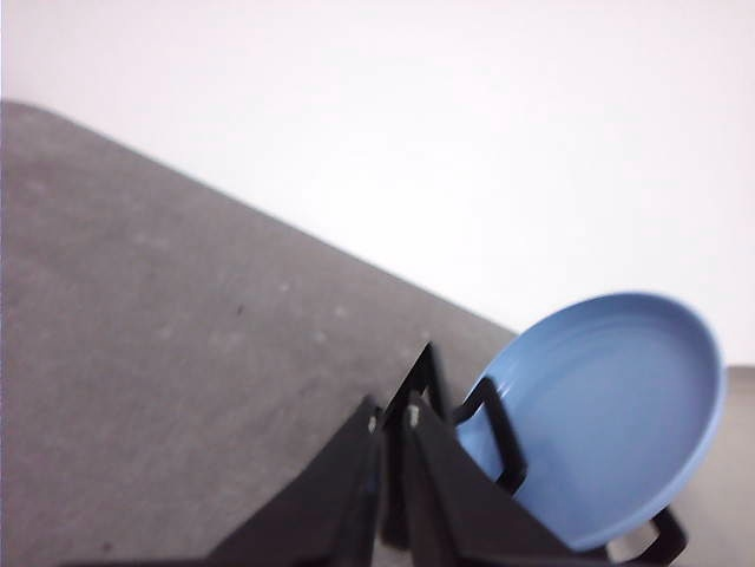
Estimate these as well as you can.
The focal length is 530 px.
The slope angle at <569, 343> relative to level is 82°.
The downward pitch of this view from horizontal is 19°.
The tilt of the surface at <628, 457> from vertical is 17°.
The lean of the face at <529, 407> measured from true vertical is 27°.
